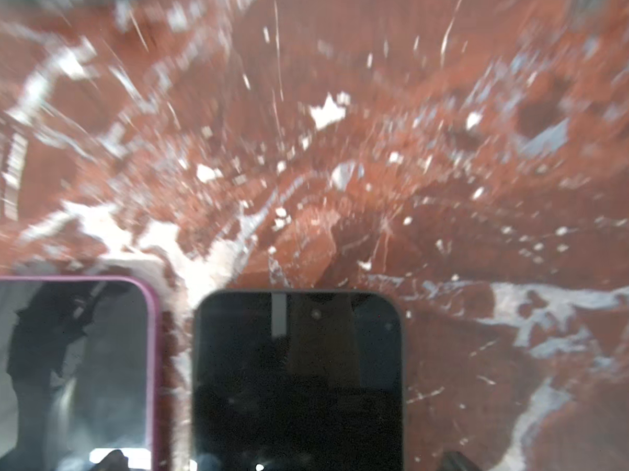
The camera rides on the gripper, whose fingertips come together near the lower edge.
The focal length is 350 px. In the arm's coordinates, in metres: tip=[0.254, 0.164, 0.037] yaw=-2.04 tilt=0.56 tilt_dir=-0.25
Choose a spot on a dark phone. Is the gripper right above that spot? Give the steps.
Dark phone: at (299, 411)
Spot straight below the gripper: (285, 432)
Gap right in the image ≈ 0.005 m
Gap up in the image ≈ 0.006 m
Image right, in the arm's axes = (cos(yaw), sin(yaw)) = (cos(-2.04), sin(-2.04)) = (-0.452, -0.892)
Image up, in the arm's axes = (-sin(yaw), cos(yaw)) = (0.892, -0.452)
Move = gap right × image right + gap up × image up = 0.005 × (-0.452, -0.892) + 0.006 × (0.892, -0.452) = (0.003, -0.007) m
Goal = tip + move = (0.254, 0.164) + (0.003, -0.007) = (0.257, 0.157) m
Length of the move = √(0.003² + (-0.007)²) = 0.008 m
Lined up (within 0.02 m)? 0.008 < 0.02, so yes
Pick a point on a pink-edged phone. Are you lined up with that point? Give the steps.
Pink-edged phone: at (61, 384)
Spot straight below the gripper: (285, 432)
Gap right in the image ≈ -0.081 m
Gap up in the image ≈ 0.013 m
Image right, in the arm's axes = (cos(yaw), sin(yaw)) = (cos(-2.04), sin(-2.04)) = (-0.452, -0.892)
Image up, in the arm's axes = (-sin(yaw), cos(yaw)) = (0.892, -0.452)
Move = gap right × image right + gap up × image up = -0.081 × (-0.452, -0.892) + 0.013 × (0.892, -0.452) = (0.048, 0.066) m
Goal = tip + move = (0.254, 0.164) + (0.048, 0.066) = (0.302, 0.230) m
Length of the move = √(0.048² + 0.066²) = 0.082 m
Lined up (within 0.02 m)? 0.082 ≥ 0.02, so no
